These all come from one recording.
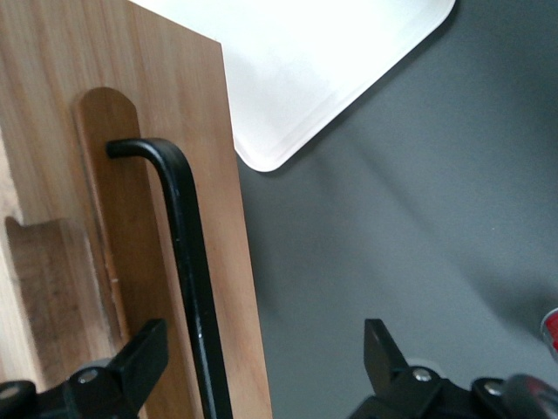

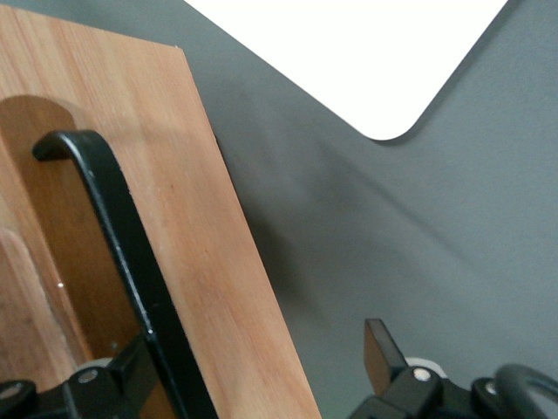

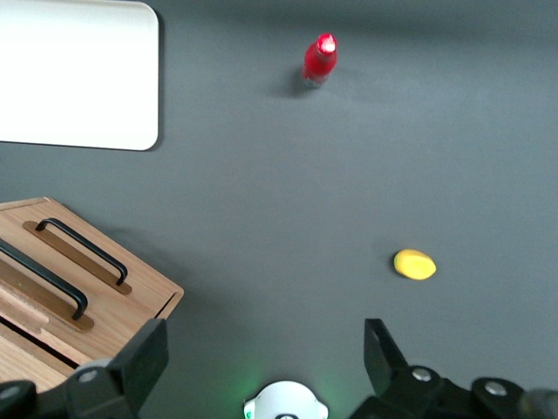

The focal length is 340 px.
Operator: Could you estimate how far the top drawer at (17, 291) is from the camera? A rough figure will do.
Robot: 42 centimeters
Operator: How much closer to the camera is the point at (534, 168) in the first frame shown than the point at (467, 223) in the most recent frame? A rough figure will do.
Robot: 40 centimeters
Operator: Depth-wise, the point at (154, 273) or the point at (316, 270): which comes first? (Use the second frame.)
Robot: the point at (154, 273)
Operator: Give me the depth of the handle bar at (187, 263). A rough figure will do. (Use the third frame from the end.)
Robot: 13 centimeters
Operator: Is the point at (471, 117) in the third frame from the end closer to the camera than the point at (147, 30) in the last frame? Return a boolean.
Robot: true
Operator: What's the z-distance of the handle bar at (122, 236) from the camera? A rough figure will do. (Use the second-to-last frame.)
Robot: 12 centimeters
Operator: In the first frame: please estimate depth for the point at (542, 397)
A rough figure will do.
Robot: 8 centimeters
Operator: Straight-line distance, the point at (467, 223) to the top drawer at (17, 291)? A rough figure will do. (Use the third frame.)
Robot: 78 centimeters
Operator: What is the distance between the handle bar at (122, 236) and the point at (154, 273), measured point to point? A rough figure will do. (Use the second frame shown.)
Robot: 2 centimeters
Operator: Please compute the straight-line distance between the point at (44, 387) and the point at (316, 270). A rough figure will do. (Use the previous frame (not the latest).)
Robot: 31 centimeters
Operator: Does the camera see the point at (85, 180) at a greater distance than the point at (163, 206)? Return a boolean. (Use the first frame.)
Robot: false
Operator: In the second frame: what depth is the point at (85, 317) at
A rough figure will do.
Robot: 14 centimeters
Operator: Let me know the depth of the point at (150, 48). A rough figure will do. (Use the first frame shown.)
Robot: 16 centimeters
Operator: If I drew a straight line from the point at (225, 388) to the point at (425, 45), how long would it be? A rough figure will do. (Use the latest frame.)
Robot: 84 centimeters
